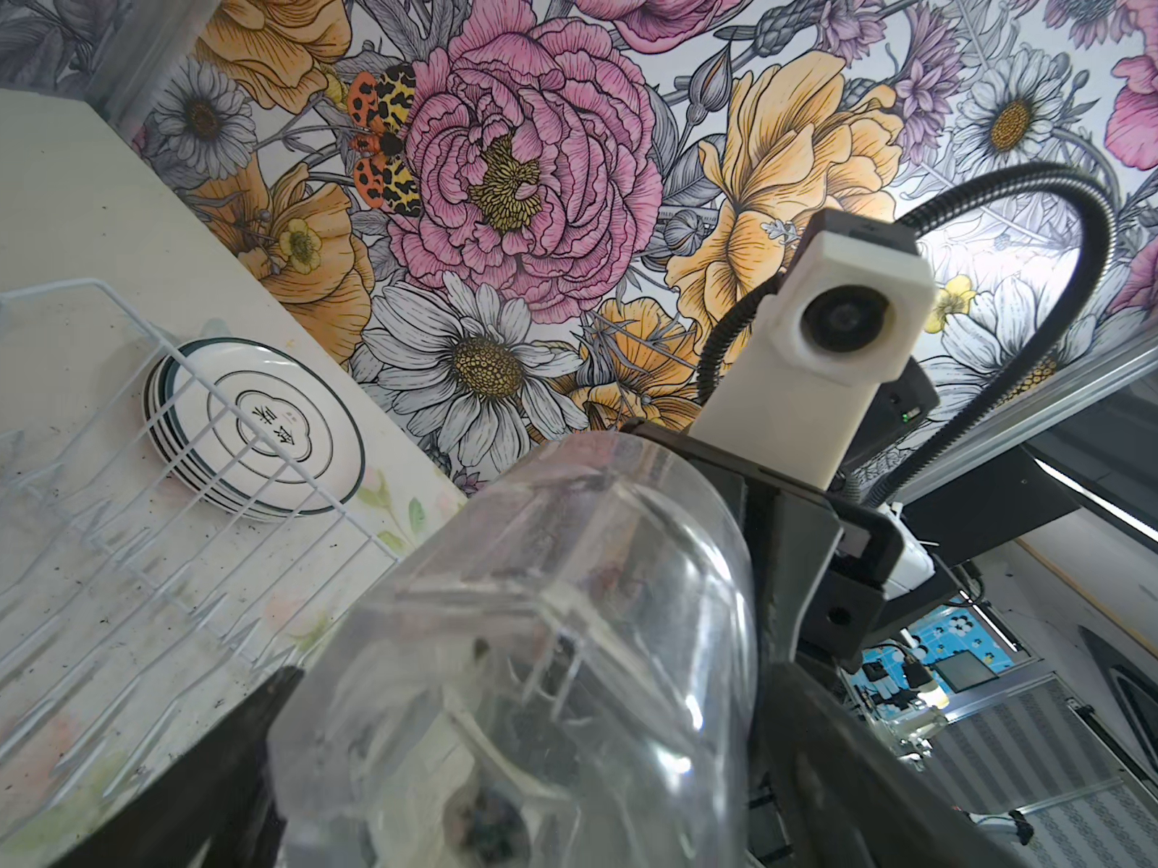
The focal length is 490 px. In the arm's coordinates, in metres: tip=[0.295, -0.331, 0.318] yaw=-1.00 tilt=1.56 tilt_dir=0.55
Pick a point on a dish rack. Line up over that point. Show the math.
Dish rack: at (81, 610)
Where the gripper would land: below the image
Gap right in the image ≈ -0.074 m
Gap up in the image ≈ 0.153 m
Image right, in the arm's axes = (cos(yaw), sin(yaw)) = (cos(-1.00), sin(-1.00)) = (0.540, -0.841)
Image up, in the arm's axes = (-sin(yaw), cos(yaw)) = (0.841, 0.540)
Move = gap right × image right + gap up × image up = -0.074 × (0.540, -0.841) + 0.153 × (0.841, 0.540) = (0.089, 0.145) m
Target = tip + move = (0.295, -0.331) + (0.089, 0.145) = (0.384, -0.186) m
Length of the move = √(0.089² + 0.145²) = 0.170 m
Lined up to begin with (within 0.02 m)? 0.170 ≥ 0.02, so no
